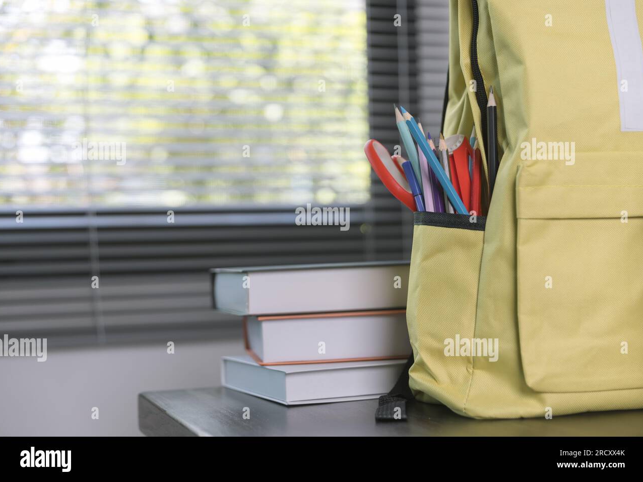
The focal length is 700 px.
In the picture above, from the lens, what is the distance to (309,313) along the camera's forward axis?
28.9 inches

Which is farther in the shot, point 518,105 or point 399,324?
point 399,324

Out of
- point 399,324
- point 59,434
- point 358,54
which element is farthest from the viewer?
point 358,54

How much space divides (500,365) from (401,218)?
2.28 ft

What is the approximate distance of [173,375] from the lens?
1.12 metres

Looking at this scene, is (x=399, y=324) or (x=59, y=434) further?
(x=59, y=434)

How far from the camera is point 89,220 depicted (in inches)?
44.8

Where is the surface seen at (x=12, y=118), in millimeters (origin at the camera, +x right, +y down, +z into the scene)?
(-483, -193, 1099)

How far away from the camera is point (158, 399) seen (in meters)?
0.80

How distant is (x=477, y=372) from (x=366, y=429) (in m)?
0.12

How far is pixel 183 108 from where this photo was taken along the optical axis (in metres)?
1.18

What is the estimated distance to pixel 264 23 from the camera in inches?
48.3

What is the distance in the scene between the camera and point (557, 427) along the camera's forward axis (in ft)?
1.95

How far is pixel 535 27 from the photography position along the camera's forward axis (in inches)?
25.4

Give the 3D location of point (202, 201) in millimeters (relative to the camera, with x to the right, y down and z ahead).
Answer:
(-202, -67, 1196)

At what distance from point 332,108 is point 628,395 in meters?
0.77

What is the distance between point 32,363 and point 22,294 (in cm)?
11

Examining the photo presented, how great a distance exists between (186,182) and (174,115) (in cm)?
11

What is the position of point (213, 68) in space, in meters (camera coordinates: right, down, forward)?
(-0.18, -0.29, 1.19)

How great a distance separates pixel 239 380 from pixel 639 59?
0.54m

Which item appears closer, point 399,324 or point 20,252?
point 399,324

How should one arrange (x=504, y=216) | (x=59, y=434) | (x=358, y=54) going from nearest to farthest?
1. (x=504, y=216)
2. (x=59, y=434)
3. (x=358, y=54)

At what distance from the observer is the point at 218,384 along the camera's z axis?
1.13 metres
